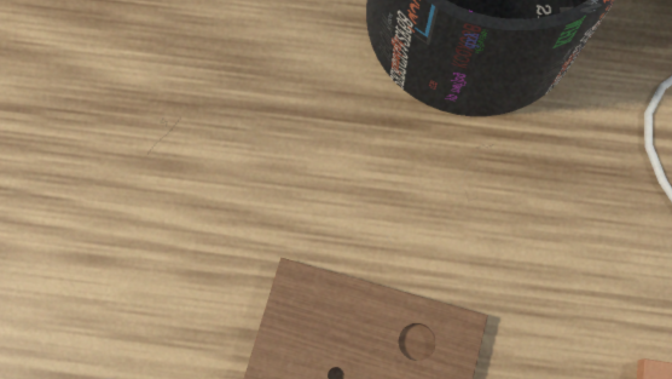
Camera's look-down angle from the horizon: 74 degrees
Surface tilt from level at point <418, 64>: 89 degrees
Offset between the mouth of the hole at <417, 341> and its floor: 0.4 centimetres
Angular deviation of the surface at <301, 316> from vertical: 90 degrees
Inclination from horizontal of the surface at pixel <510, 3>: 0 degrees
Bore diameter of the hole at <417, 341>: 1.7 centimetres
